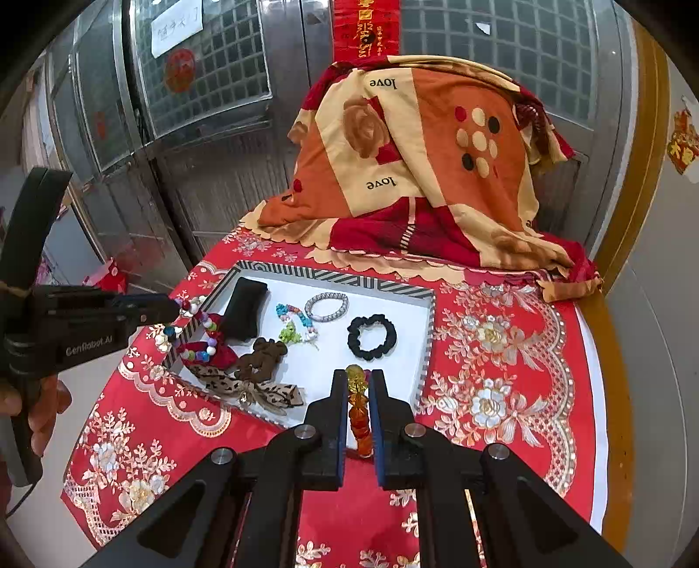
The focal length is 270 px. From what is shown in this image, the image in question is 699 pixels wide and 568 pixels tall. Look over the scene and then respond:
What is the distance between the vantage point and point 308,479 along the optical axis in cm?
6.1

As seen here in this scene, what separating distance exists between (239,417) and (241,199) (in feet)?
2.744

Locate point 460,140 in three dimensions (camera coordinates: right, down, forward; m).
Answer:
(0.209, -0.327, 0.415)

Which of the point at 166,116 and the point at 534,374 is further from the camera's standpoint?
the point at 166,116

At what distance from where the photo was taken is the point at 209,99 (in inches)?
23.06

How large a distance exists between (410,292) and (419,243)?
0.131m

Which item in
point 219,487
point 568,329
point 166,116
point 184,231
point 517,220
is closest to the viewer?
point 219,487

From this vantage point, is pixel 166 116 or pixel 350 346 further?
pixel 166 116

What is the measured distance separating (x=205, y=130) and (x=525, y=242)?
38.85 inches

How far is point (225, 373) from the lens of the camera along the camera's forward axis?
29.5cm

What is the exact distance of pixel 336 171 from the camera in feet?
1.648

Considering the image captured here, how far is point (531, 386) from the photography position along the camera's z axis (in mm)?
284

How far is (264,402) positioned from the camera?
0.931 feet

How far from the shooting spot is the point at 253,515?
0.136ft

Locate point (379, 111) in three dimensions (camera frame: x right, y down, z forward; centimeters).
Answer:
(5.5, -40.3, 43.8)

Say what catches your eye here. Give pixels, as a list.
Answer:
- orange-and-yellow bead bracelet [358, 410]

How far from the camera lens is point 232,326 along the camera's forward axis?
34.3cm

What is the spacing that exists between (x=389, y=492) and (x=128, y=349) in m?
0.457
